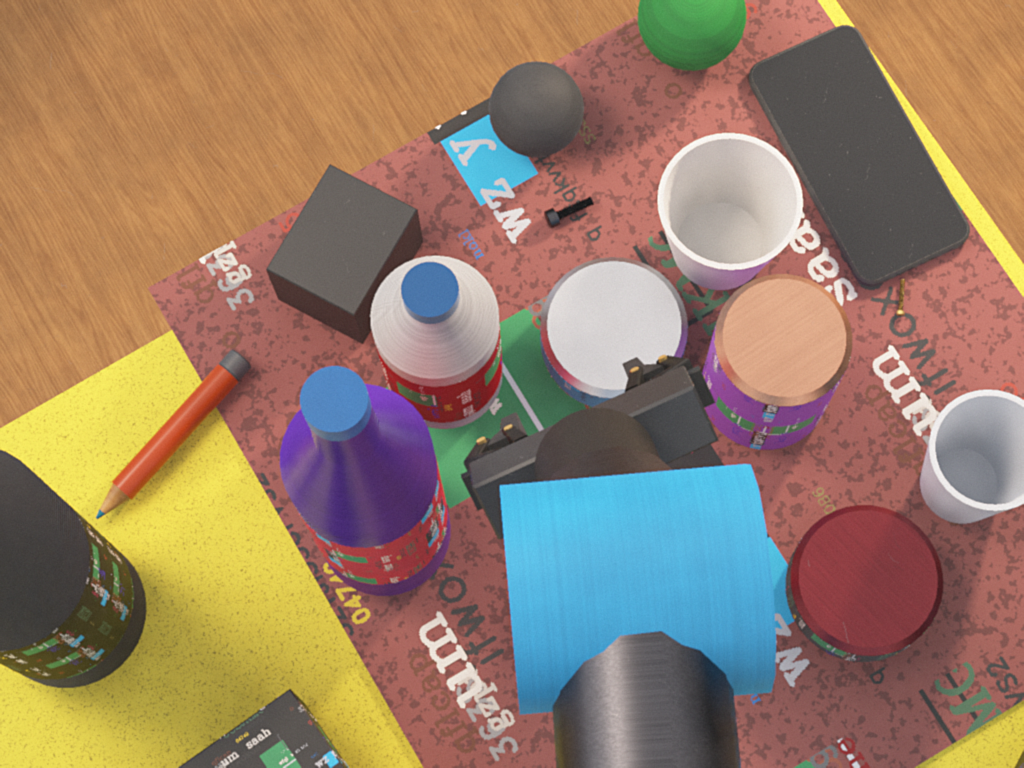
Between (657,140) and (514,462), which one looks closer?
(514,462)

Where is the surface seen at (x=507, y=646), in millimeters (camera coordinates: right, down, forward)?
(-3, 149, 1183)

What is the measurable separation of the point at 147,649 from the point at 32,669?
0.10 metres

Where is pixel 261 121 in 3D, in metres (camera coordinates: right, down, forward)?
(-0.266, -0.278, 2.207)

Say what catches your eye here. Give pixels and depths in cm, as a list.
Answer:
- cup [728,208]: 124.6 cm

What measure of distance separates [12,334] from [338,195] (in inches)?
41.16

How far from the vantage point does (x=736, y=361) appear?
1.11 meters

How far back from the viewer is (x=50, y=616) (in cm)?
101.3

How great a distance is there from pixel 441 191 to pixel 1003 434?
36.1 centimetres

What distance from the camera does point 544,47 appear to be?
2225mm

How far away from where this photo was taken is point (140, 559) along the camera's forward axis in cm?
120.2

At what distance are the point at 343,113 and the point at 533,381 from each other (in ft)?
3.42

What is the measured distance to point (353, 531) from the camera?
1011mm

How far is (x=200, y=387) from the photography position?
3.973 ft

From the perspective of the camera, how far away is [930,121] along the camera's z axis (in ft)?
7.20

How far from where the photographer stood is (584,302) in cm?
119.9

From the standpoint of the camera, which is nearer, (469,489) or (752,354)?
(469,489)

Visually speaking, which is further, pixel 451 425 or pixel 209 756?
pixel 451 425
